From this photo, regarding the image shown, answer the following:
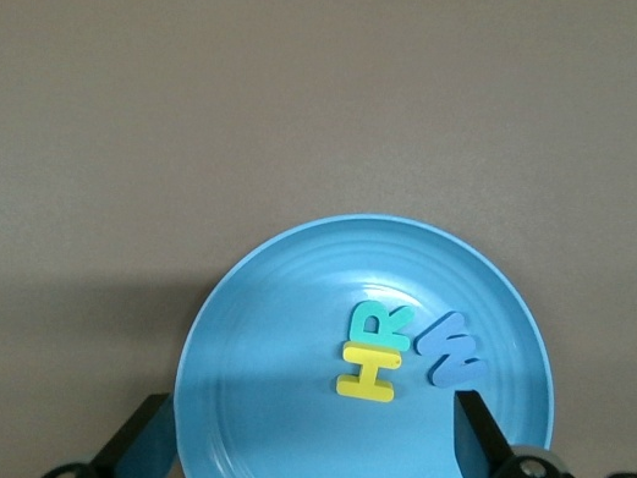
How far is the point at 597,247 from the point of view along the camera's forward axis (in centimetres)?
27.0

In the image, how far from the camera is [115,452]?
11.9 cm

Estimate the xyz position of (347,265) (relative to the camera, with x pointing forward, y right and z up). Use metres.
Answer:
(0.263, 0.017, -0.015)

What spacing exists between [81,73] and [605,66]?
31.5 cm

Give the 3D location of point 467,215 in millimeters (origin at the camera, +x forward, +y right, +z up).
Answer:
(273, 88, 14)

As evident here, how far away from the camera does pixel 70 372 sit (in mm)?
272

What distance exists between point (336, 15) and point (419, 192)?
0.118 meters

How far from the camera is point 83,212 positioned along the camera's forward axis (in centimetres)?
27.6

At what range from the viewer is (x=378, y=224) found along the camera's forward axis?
252 millimetres

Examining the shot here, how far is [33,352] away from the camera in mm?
273

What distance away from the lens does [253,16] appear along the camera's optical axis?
11.04 inches

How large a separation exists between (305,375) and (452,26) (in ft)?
0.734

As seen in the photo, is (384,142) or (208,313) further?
(384,142)

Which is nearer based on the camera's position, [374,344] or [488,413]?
[488,413]

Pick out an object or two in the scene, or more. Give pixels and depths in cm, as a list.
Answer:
- blue plate [272, 445]: 26.2 cm

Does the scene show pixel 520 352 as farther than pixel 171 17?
No

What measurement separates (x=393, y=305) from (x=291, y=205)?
0.265 feet

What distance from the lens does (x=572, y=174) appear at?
0.894 feet
